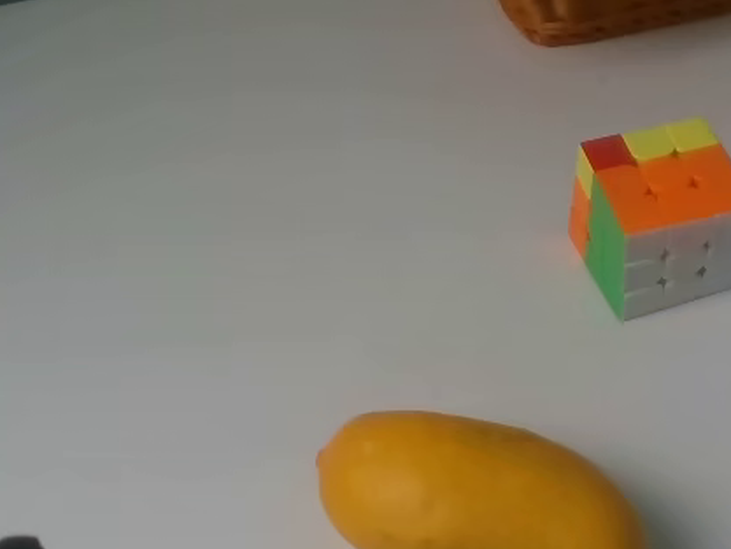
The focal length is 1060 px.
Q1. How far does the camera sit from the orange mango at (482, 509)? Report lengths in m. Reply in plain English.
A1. About 0.363 m from the camera.

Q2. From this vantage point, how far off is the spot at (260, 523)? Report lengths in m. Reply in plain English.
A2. The depth is 0.427 m.

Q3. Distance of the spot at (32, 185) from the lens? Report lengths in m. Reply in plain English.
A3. The depth is 0.565 m.

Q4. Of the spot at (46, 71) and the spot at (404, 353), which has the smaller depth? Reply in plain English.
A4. That's the spot at (404, 353).

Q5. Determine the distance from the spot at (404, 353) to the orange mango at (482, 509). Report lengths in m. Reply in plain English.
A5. It's about 0.123 m.

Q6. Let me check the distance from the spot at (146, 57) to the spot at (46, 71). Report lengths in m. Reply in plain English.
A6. I'd say 0.059 m.

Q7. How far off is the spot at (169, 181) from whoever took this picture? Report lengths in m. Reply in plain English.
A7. Maybe 0.559 m.

